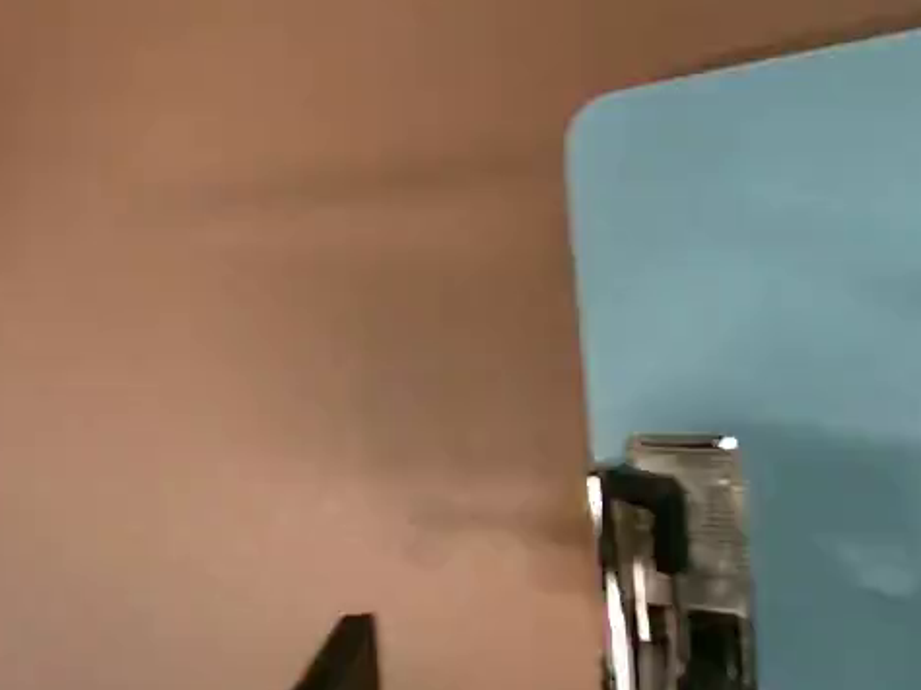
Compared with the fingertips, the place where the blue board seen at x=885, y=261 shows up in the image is higher.
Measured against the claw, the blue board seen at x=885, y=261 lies right.
